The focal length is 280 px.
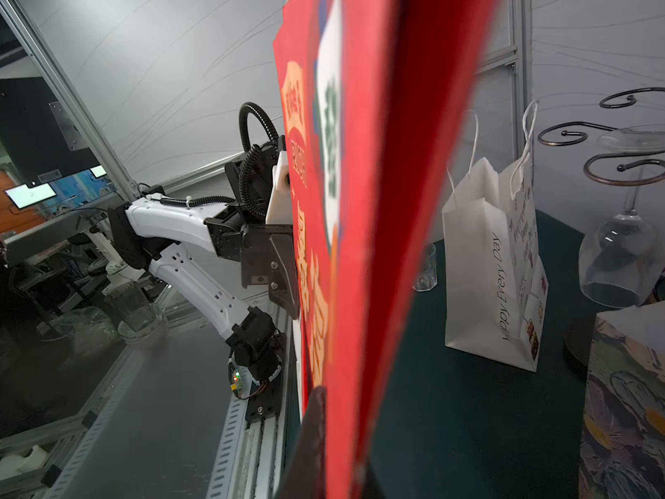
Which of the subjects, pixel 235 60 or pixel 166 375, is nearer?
pixel 235 60

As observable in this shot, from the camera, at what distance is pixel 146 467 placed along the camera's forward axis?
0.521 meters

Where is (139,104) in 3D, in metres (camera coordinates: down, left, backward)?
(-0.322, 0.458, -0.646)

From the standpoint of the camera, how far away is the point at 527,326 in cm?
46.4

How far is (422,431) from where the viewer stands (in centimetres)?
44.3

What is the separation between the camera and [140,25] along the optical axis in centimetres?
58.4

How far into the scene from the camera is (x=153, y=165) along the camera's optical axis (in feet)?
2.319

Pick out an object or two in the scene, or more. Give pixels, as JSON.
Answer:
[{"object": "red bag", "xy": [369, 259]}]

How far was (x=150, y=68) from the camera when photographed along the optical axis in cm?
61.8

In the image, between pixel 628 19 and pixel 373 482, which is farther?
pixel 628 19

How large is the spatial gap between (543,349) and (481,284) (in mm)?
169

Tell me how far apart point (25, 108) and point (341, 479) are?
991 millimetres

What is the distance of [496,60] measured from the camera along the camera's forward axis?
671mm

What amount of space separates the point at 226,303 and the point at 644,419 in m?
0.528

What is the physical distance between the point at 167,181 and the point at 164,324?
0.408 meters

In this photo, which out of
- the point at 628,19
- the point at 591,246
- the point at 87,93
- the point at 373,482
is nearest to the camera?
the point at 373,482

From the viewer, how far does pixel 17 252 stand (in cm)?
69.8

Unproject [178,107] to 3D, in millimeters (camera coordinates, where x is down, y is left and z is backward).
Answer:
(-317, 369, -656)
